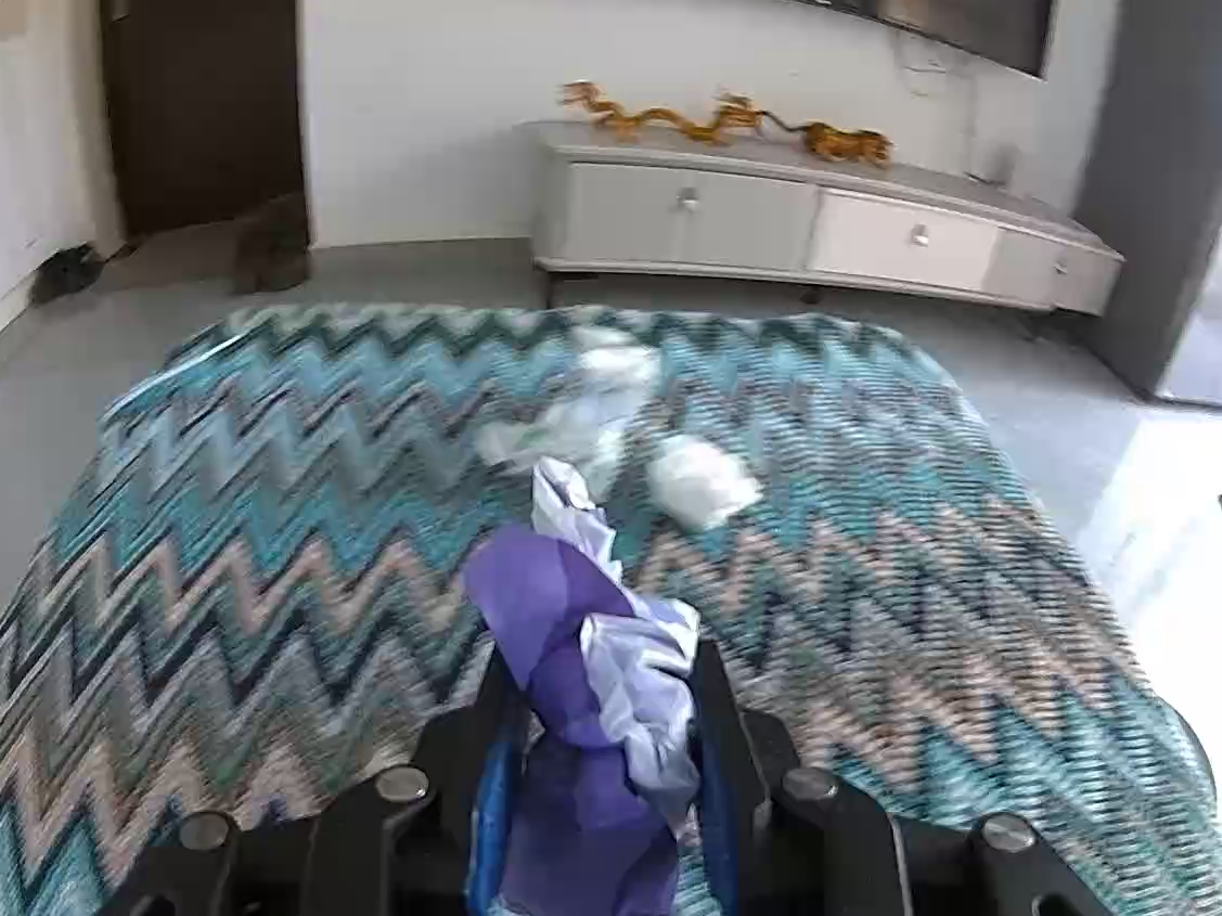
> A card covers exactly one half of the image, right or left. Which half must it be if the part of the low white sideboard at [812, 232] is hidden?
Right.
> Suppose you stand behind the camera facing the same way. Which shoulder, right or left, is the low white sideboard at [812, 232] closer to?
Right.
